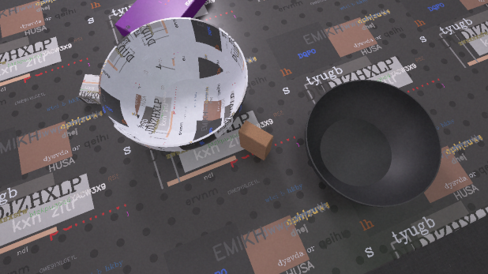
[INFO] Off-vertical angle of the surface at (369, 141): 90°
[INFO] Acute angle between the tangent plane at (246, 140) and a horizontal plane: 90°
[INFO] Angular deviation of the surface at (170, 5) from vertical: 90°
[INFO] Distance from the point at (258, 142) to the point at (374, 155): 150 mm
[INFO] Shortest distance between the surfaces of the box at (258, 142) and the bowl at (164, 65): 10 mm
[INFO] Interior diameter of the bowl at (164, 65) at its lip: 151 mm
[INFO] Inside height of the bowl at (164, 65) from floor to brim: 65 mm
